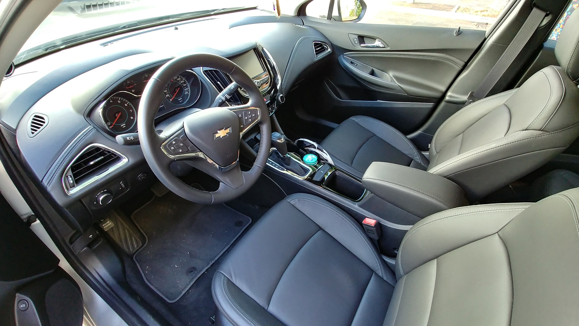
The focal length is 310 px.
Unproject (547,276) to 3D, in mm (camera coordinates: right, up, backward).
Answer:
(430, -189, -522)

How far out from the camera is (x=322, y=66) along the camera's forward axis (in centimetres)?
215

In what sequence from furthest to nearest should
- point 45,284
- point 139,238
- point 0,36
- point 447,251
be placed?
point 139,238 > point 45,284 > point 447,251 > point 0,36

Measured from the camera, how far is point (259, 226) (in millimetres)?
1188

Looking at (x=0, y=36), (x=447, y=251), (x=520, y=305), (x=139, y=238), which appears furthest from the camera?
(x=139, y=238)

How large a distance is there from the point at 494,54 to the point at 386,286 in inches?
57.9

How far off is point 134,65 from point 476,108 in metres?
1.39

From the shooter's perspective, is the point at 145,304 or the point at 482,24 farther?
the point at 482,24

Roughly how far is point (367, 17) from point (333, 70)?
1.37 ft

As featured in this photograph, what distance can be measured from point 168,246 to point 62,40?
42.5 inches

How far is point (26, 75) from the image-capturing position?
43.9 inches

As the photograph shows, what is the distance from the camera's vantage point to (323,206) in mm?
1257

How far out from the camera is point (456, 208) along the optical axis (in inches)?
34.9

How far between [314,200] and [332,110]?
1.17 meters

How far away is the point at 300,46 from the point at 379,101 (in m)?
0.65

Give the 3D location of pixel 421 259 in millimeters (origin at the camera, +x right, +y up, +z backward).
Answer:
(374, -274, -889)

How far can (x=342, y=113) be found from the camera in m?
2.27

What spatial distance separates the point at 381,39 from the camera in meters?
2.04

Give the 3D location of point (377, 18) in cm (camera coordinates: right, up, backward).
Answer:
(60, 98, -213)

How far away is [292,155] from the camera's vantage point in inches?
60.7

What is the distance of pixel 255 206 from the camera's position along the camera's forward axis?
1.82 metres

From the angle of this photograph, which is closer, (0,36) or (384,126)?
(0,36)

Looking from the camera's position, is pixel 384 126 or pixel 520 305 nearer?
pixel 520 305
